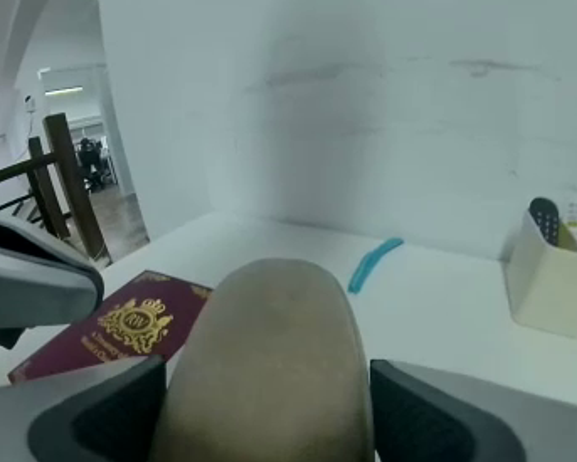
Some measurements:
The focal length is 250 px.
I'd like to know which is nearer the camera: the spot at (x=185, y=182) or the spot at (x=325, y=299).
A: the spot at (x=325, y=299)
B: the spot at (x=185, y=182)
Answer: A
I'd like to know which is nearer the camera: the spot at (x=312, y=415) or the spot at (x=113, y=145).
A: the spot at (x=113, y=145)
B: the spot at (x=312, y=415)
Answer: B
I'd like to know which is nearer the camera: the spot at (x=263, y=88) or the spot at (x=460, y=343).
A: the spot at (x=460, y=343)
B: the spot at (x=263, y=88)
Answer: A
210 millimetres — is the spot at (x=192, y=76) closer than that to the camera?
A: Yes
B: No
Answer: B
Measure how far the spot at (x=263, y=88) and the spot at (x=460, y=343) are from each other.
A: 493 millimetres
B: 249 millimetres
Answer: A
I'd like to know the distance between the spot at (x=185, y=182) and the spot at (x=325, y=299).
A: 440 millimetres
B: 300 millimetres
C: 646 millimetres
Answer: C
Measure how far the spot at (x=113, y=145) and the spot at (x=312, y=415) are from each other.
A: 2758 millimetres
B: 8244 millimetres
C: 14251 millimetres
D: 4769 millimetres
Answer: D
